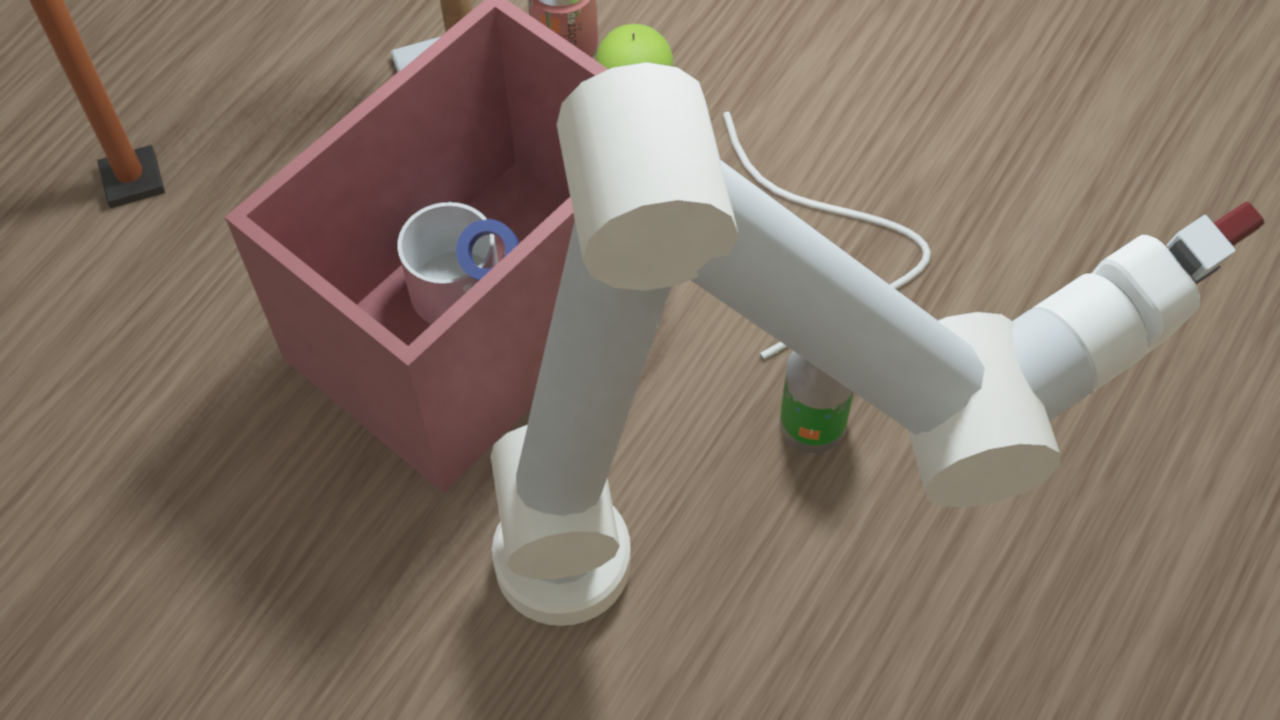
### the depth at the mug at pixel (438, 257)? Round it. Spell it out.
five feet

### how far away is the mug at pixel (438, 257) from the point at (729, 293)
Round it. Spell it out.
two feet

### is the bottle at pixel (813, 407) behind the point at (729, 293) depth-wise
yes

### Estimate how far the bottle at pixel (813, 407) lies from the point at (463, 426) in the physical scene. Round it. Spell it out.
one foot

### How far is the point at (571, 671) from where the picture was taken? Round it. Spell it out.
four feet

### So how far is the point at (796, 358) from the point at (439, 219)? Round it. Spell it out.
one foot

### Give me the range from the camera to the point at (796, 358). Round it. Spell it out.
four feet

